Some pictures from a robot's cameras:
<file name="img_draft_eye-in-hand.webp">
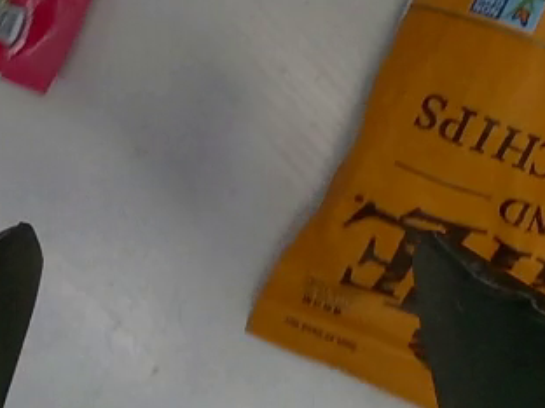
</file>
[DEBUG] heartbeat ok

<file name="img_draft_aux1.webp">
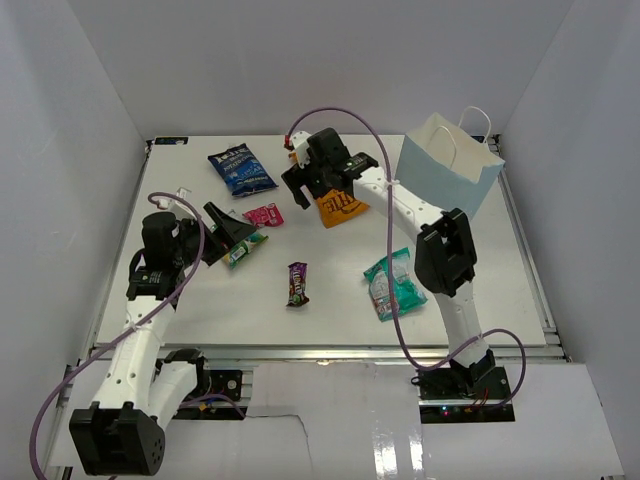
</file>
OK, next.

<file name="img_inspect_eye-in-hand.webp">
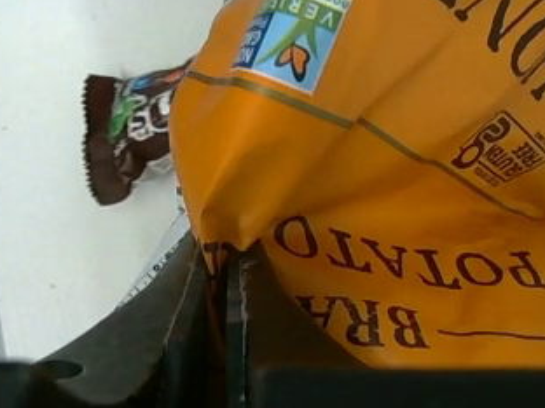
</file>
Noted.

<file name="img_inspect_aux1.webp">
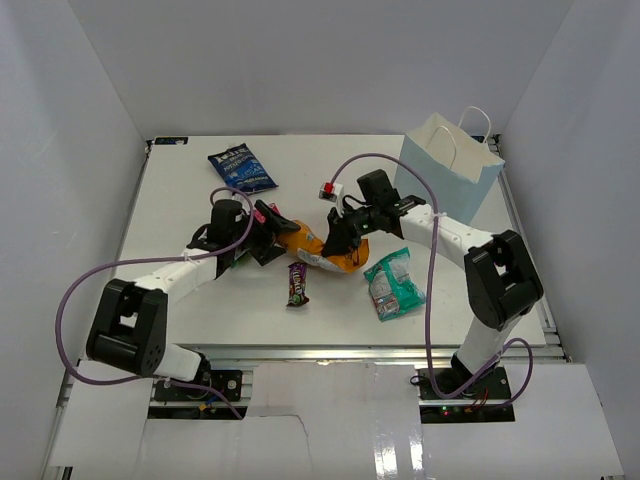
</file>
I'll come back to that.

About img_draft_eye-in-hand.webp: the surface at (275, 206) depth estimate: 10.8 inches
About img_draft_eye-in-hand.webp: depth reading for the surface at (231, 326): 11.0 inches
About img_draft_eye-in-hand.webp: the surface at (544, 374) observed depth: 3.5 inches
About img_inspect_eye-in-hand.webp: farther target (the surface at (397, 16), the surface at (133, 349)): The surface at (397, 16)
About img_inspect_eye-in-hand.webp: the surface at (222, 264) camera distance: 4.8 inches
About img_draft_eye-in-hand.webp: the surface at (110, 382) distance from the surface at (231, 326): 2.1 inches
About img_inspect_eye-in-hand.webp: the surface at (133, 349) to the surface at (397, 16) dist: 2.9 inches
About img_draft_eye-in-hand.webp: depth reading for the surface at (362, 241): 10.0 inches
